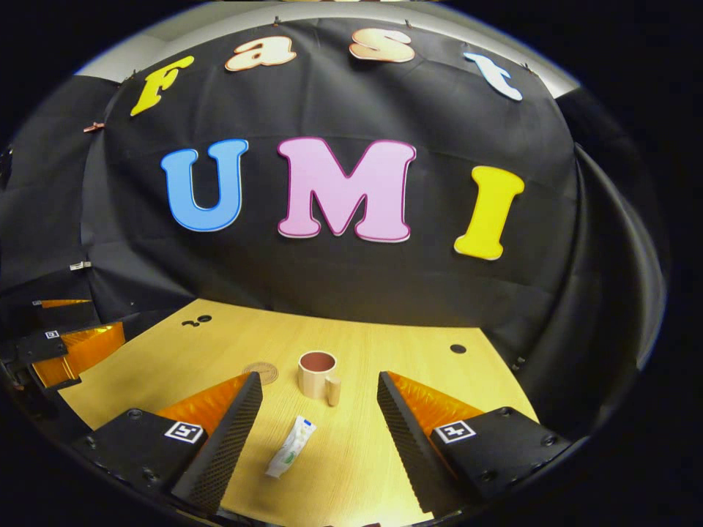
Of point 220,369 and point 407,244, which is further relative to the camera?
point 407,244

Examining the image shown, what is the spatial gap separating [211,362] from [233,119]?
783 millimetres

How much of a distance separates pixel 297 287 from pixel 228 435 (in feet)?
2.23

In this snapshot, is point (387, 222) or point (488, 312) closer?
point (387, 222)

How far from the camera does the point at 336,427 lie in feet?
1.09

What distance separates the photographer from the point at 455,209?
605 mm

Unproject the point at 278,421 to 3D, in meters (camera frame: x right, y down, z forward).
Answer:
(-0.123, 0.337, 0.333)

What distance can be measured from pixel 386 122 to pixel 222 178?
49.4cm

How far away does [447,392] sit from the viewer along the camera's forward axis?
430 mm

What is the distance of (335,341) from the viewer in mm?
649

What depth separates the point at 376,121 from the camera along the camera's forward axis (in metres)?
0.53

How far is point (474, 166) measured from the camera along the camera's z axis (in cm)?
55.2

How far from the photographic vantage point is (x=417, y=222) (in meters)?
0.63

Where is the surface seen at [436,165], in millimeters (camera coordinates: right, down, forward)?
(239, -297, 564)

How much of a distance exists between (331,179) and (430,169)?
0.893 ft

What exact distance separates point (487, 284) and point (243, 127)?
91.4 cm

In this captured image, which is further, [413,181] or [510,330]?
[510,330]

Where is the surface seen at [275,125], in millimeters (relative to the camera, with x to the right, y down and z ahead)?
(-193, -438, 527)

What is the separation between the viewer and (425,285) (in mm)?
698

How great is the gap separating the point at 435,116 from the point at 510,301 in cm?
70.6

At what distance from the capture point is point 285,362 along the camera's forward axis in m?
0.53
